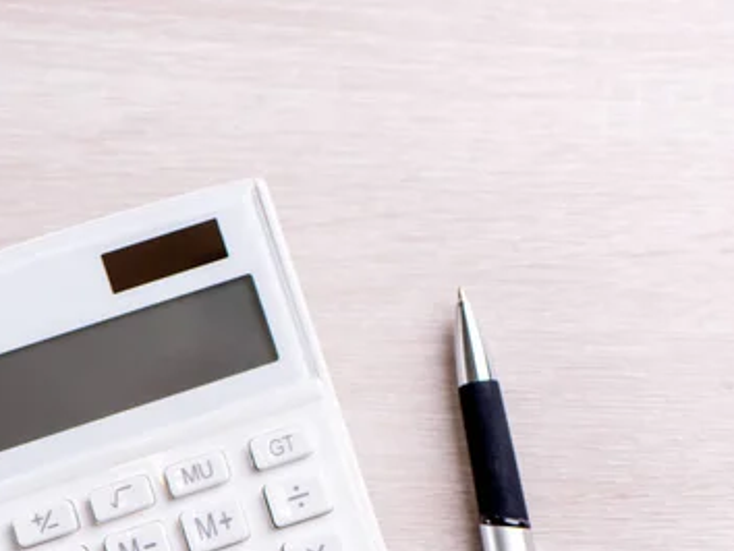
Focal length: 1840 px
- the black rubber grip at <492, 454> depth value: 41 cm
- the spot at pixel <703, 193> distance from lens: 43 cm
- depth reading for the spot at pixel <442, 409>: 42 cm
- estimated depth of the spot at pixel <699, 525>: 41 cm
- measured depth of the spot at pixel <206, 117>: 43 cm
